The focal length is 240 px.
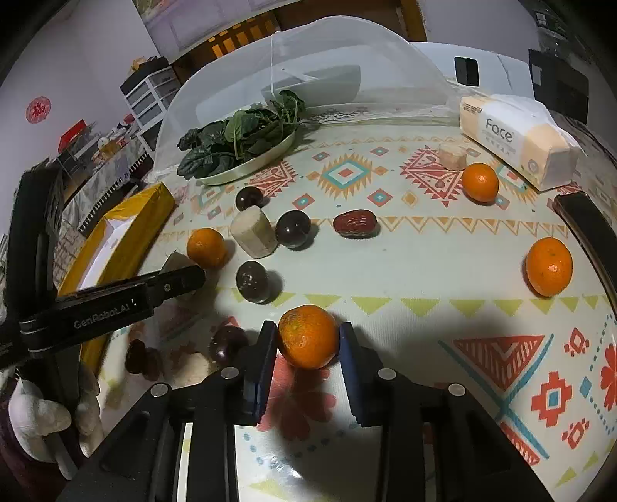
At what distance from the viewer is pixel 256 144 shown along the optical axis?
0.258m

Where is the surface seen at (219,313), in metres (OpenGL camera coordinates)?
(-0.064, -0.035, -0.168)

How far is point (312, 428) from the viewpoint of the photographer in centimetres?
10.4

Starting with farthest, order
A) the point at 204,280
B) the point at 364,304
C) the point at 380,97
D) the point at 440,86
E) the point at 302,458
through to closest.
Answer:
the point at 380,97 > the point at 440,86 > the point at 204,280 > the point at 364,304 > the point at 302,458

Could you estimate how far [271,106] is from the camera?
0.923ft

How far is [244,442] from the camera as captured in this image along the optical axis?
0.106 m

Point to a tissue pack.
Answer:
(517, 139)

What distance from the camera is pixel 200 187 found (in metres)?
0.330

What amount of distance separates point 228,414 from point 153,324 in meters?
0.172

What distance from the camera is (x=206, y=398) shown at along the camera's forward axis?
0.202 ft

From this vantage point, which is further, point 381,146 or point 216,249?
point 381,146

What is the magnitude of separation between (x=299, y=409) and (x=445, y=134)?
0.330 metres

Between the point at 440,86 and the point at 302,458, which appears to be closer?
the point at 302,458

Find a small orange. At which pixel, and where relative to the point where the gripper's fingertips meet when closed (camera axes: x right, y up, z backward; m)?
(307,336), offset (0.000, 0.005, 0.025)

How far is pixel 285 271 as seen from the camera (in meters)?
0.174

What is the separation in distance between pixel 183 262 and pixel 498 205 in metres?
0.267

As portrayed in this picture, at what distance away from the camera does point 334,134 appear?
300 mm

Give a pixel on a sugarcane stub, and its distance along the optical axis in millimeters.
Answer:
(451,156), 178 millimeters

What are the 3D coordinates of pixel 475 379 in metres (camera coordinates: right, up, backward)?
(0.090, -0.059, -0.090)

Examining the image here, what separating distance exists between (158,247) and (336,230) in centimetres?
22.9
